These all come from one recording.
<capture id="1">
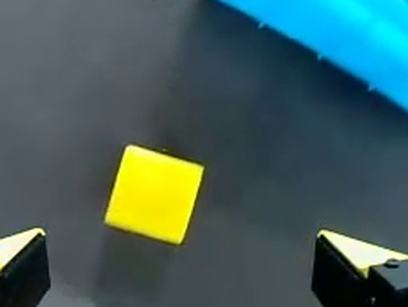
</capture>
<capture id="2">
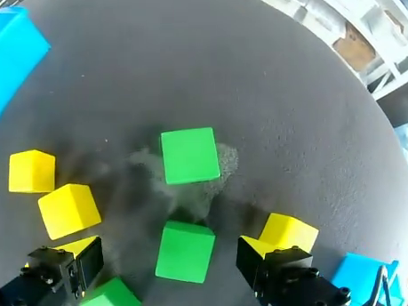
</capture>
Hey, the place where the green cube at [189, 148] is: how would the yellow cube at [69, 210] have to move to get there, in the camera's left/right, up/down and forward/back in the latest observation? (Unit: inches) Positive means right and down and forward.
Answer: (2.8, -1.4, 0.0)
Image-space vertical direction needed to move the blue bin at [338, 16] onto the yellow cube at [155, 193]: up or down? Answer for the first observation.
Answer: down
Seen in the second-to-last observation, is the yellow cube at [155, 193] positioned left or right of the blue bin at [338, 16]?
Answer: left
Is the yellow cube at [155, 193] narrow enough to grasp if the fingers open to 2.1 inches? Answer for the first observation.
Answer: yes
